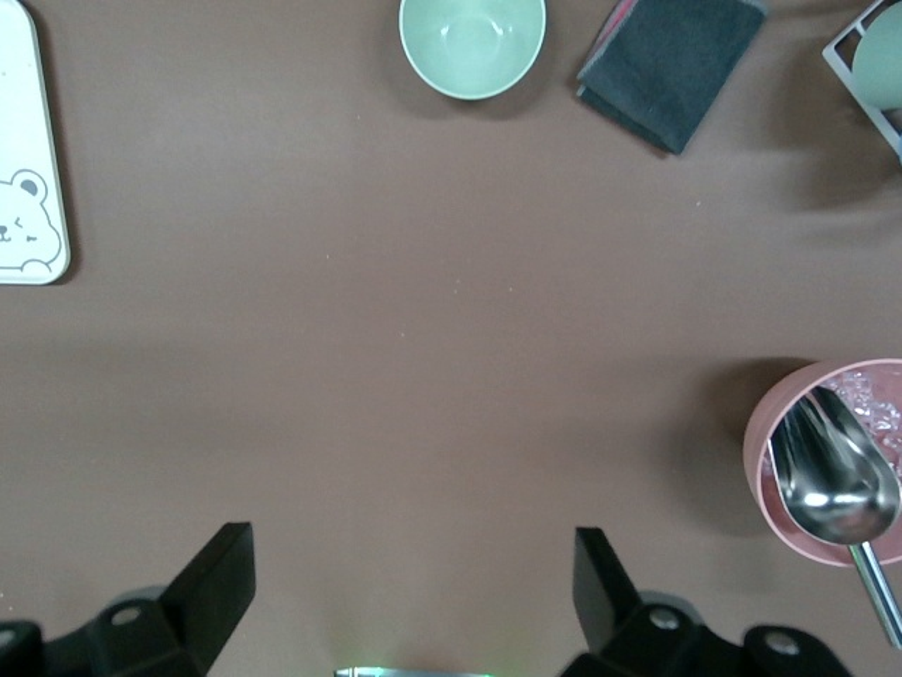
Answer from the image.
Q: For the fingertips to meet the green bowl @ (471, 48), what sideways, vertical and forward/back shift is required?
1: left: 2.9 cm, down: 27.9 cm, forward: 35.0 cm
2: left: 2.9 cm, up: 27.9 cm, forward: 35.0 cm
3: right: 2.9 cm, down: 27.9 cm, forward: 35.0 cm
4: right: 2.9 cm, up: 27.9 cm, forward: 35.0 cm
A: 4: right: 2.9 cm, up: 27.9 cm, forward: 35.0 cm
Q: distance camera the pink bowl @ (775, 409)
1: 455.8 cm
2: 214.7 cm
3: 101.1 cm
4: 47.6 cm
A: 4: 47.6 cm
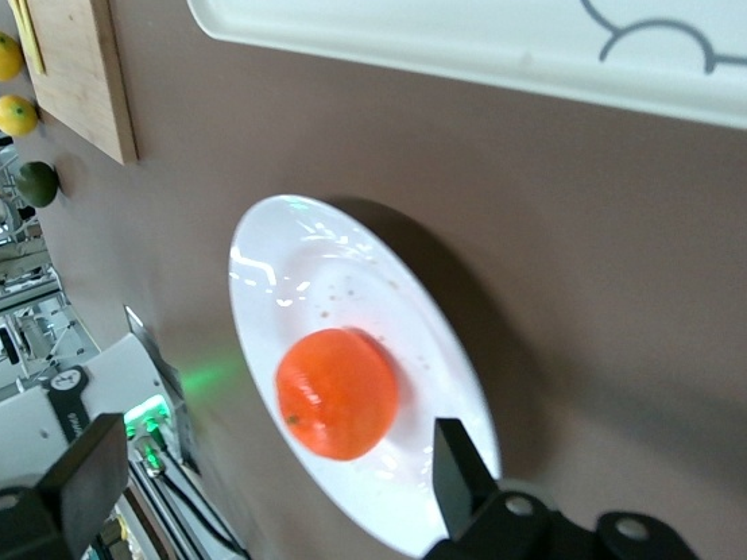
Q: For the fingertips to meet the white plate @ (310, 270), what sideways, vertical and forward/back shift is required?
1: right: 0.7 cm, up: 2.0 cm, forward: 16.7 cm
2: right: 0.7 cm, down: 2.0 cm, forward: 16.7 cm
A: 1: right: 0.7 cm, up: 2.0 cm, forward: 16.7 cm
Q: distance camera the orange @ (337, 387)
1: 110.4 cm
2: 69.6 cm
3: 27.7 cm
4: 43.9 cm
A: 3: 27.7 cm
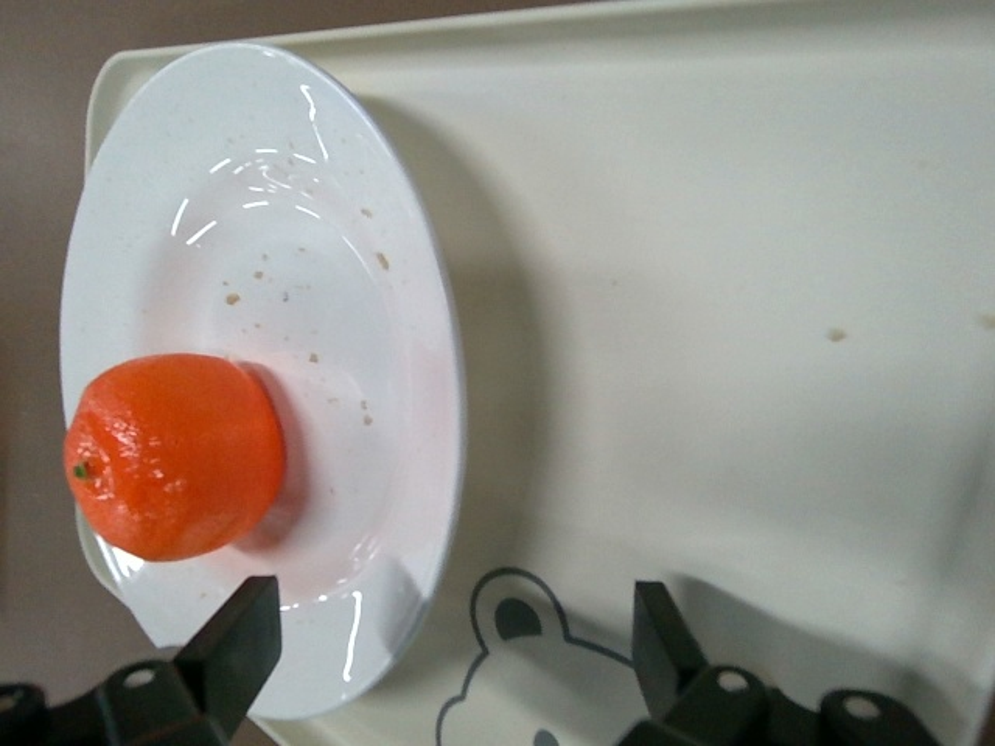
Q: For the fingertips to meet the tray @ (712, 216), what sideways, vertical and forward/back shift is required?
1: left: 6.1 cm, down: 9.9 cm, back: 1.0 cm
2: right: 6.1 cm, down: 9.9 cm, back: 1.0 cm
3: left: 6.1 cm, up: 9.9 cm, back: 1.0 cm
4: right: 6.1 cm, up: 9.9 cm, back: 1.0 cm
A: 4: right: 6.1 cm, up: 9.9 cm, back: 1.0 cm
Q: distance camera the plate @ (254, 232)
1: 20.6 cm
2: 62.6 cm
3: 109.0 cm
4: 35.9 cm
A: 1: 20.6 cm
